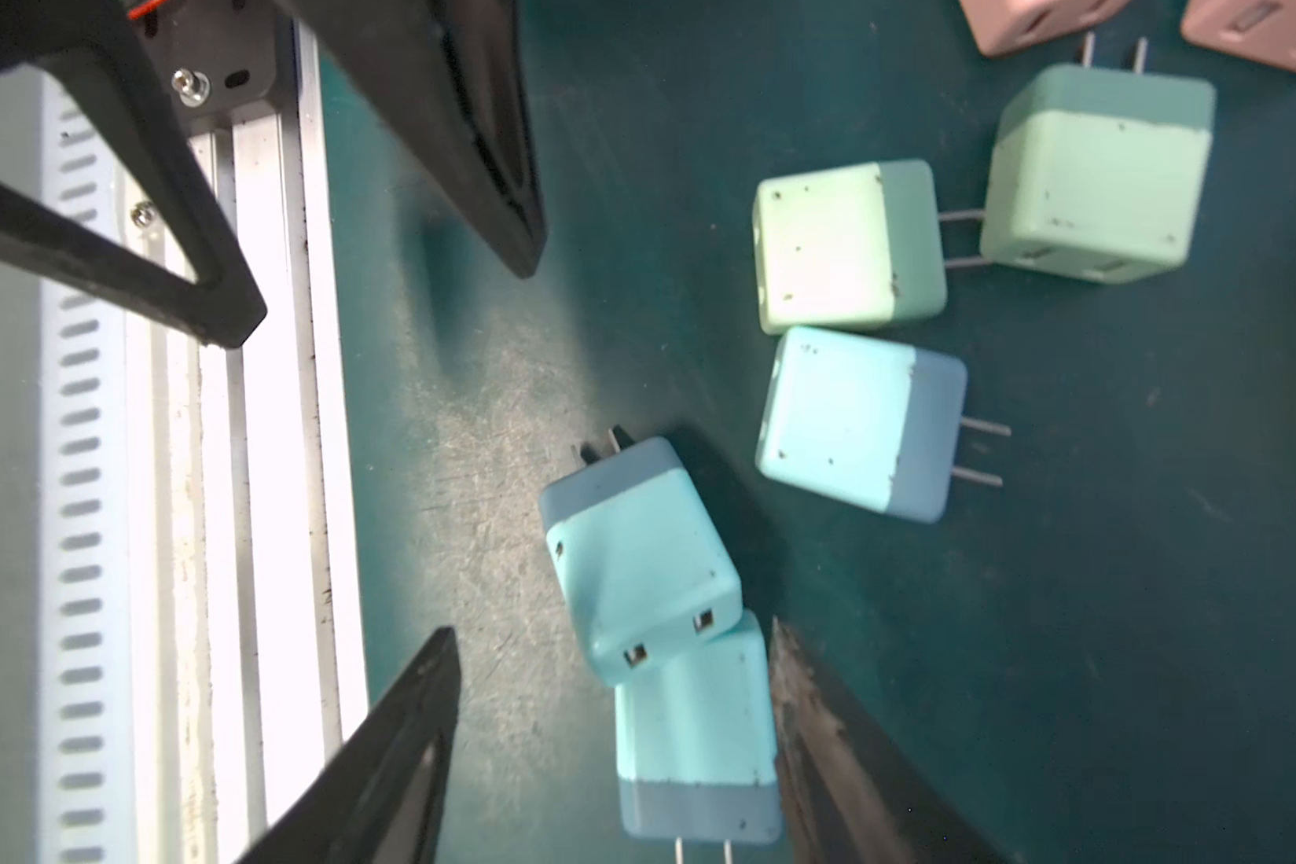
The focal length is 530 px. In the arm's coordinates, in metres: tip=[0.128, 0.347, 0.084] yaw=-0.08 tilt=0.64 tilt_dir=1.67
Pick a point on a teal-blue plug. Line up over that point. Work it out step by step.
Teal-blue plug: pixel (648, 577)
Where the gripper would land: (640, 626)
Gap right in the image ≈ 0.001 m
Gap up in the image ≈ 0.009 m
Image right, in the arm's axes = (cos(yaw), sin(yaw)) = (cos(-0.08), sin(-0.08)) = (0.997, -0.080)
Image up, in the arm's axes = (-sin(yaw), cos(yaw)) = (0.080, 0.997)
Move = gap right × image right + gap up × image up = 0.001 × (0.997, -0.080) + 0.009 × (0.080, 0.997) = (0.002, 0.009) m
Goal = tip + move = (0.128, 0.347) + (0.002, 0.009) = (0.130, 0.356) m
Distance to move = √(0.002² + 0.009²) = 0.009 m
Lined up before moving (within 0.02 m)? 0.009 < 0.02, so yes
